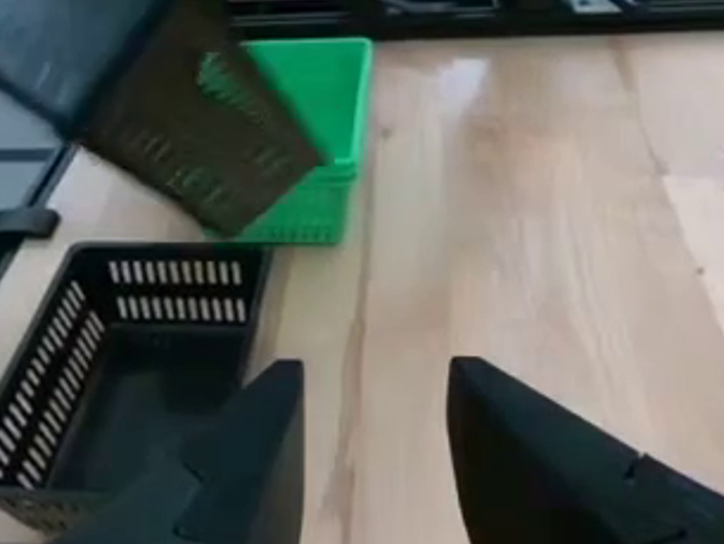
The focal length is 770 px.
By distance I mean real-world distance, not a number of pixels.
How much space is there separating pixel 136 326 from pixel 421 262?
0.559 feet

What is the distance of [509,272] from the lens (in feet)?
1.491

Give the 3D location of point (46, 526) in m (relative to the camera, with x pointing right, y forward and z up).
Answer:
(-0.139, 0.328, -0.112)

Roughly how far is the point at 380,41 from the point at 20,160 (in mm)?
1629

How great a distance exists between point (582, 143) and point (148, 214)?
30.4cm

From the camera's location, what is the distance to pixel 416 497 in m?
0.347

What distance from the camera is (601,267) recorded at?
452 mm

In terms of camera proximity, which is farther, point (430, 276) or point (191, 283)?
point (430, 276)

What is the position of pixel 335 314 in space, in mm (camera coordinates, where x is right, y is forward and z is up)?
(-16, 434, -24)

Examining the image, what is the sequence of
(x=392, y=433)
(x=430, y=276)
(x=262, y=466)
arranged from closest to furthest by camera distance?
1. (x=262, y=466)
2. (x=392, y=433)
3. (x=430, y=276)

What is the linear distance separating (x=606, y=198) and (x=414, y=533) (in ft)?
0.866

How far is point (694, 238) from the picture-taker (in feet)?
1.534

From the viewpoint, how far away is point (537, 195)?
505 millimetres

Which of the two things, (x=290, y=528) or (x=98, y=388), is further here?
(x=98, y=388)

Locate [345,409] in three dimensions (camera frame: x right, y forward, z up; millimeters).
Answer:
(-9, 384, -68)

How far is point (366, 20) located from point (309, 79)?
0.164 m

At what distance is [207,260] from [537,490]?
0.341 m

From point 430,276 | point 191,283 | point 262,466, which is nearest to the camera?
point 262,466

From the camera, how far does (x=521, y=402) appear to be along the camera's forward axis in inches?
3.57

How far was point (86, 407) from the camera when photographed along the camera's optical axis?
38.9cm

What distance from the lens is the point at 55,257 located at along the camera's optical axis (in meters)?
0.483

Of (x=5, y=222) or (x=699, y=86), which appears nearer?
(x=5, y=222)

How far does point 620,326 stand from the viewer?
1.369 ft
